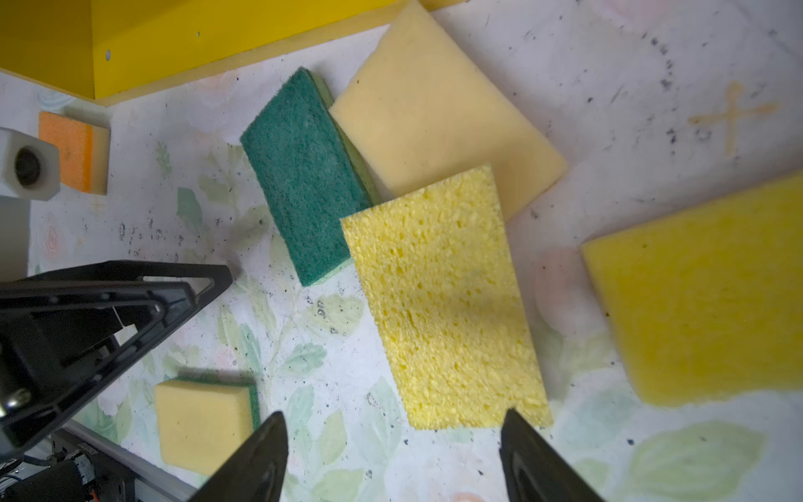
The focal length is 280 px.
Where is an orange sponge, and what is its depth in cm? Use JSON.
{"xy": [79, 140], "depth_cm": 29.7}
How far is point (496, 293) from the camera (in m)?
0.126
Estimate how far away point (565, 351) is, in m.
0.143
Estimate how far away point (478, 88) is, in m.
0.134
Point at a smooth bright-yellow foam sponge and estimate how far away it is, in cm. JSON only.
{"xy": [698, 277], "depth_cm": 10.8}
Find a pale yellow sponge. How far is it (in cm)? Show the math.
Pixel: (428, 243)
Edge pixels: (415, 191), (472, 426)
Size in pixels = √((472 − 415)² + (426 − 191)²) = 242 px
True size ≈ 11.8 cm
Depth = focal length × true size ÷ size in pixels = 280 × 11.8 ÷ 242 = 13.7 cm
